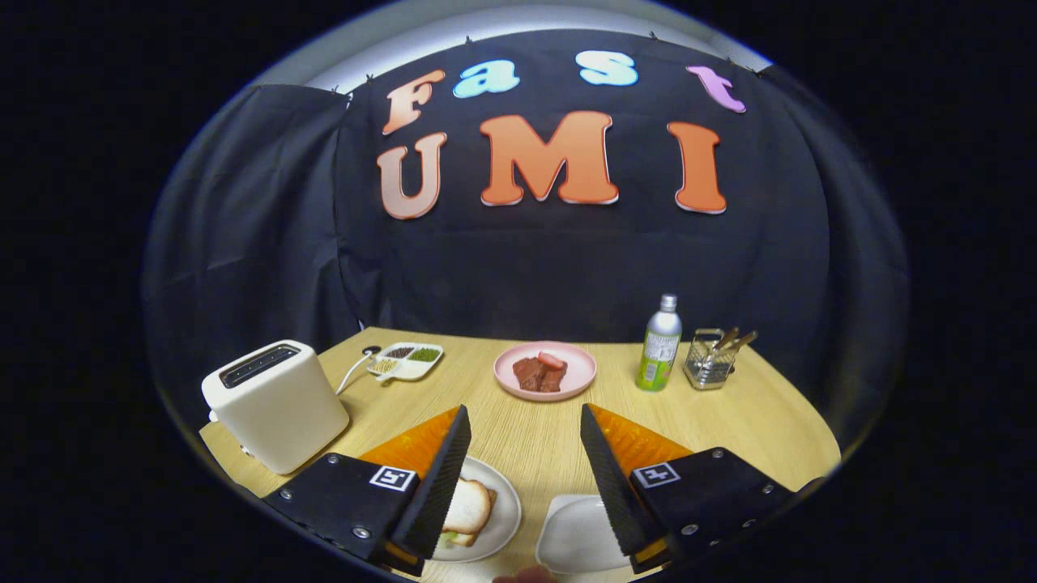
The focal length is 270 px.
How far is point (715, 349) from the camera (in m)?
0.361
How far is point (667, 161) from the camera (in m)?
0.526
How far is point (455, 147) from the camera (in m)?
0.667
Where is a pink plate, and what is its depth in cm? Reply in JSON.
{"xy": [581, 371], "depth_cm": 51.6}
